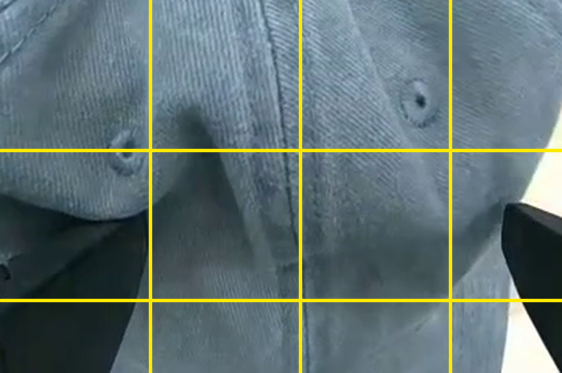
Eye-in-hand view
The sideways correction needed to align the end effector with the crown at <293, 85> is 0.008 meters left.
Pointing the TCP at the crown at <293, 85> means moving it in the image up.
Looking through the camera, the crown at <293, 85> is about 0.085 meters away.
